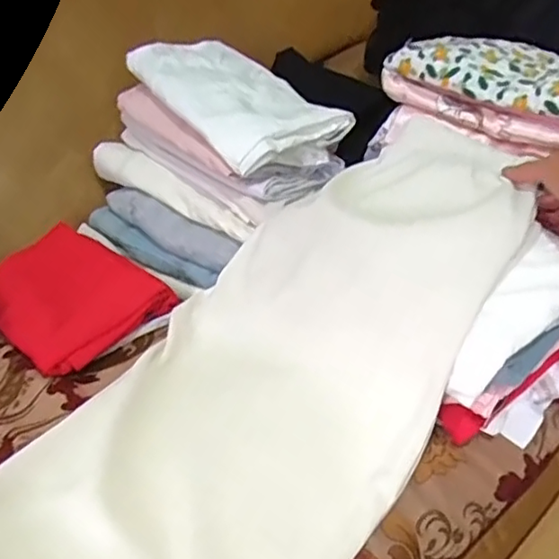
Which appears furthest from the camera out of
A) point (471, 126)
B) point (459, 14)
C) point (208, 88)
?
point (459, 14)

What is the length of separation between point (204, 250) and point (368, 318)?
0.232 m

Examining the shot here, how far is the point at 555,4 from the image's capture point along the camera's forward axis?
98.3cm

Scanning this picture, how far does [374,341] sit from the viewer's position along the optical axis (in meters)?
0.528

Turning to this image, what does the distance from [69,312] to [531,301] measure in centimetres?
44.6

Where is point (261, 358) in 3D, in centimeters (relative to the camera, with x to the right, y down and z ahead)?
(-1.6, 7.0, 53.1)

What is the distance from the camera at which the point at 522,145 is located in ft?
2.044

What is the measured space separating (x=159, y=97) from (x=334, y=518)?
1.738 ft

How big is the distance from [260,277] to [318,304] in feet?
0.224

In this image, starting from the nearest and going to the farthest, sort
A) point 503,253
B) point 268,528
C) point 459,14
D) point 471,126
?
point 268,528 < point 503,253 < point 471,126 < point 459,14

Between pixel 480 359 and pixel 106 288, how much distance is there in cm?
39.1

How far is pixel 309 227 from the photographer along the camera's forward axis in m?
0.564

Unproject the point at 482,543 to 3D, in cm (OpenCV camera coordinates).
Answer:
(15.9, 20.7, 46.9)

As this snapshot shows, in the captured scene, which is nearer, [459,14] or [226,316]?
[226,316]

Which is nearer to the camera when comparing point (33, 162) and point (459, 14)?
point (33, 162)

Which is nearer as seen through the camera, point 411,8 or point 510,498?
point 510,498

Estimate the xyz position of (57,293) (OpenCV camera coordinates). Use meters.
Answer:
(-0.239, 0.015, 0.640)

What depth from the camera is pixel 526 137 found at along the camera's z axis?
620 millimetres

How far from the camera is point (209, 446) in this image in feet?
1.526

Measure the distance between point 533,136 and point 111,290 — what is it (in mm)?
468

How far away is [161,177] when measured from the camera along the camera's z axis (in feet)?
2.439

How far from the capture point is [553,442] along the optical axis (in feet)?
1.741

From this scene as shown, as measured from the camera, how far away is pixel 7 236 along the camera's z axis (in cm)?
74.2
